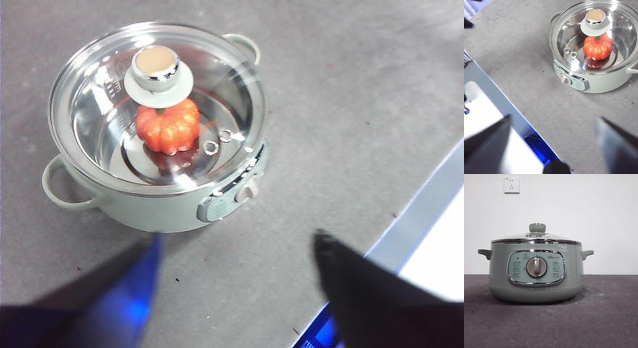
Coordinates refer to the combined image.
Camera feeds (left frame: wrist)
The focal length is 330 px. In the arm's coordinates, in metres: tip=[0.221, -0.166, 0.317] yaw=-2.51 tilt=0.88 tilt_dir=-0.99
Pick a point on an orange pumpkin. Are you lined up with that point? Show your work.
Orange pumpkin: at (168, 127)
Spot straight below the gripper: (225, 322)
Error right in the image ≈ -0.074 m
Error up in the image ≈ 0.207 m
Image right, in the arm's axes = (cos(yaw), sin(yaw)) = (cos(-2.51), sin(-2.51)) = (-0.807, -0.590)
Image up, in the arm's axes = (-sin(yaw), cos(yaw)) = (0.590, -0.807)
Move = error right × image right + error up × image up = -0.074 × (-0.807, -0.590) + 0.207 × (0.590, -0.807) = (0.182, -0.123) m
Target = tip + move = (0.221, -0.166) + (0.182, -0.123) = (0.403, -0.289) m
Distance to move = √(0.182² + (-0.123)²) = 0.220 m
Lined up (within 0.02 m)? 0.220 ≥ 0.02, so no
